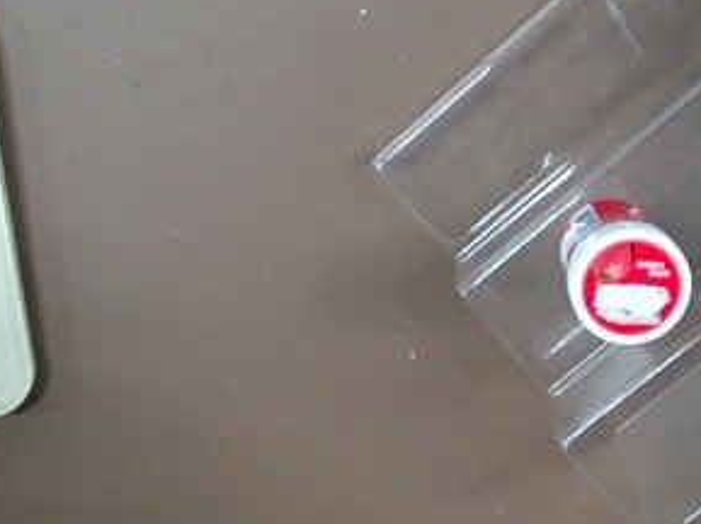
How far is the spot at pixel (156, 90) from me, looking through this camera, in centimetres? Measured from the camera, the spot at pixel (156, 90) is 57.7 centimetres away.
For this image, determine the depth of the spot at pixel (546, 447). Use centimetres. The image puts the spot at pixel (546, 447) at a depth of 59.8 centimetres.
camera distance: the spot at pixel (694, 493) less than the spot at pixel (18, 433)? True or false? True
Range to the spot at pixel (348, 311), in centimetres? In this image, the depth of the spot at pixel (348, 311) is roughly 59.3 centimetres.
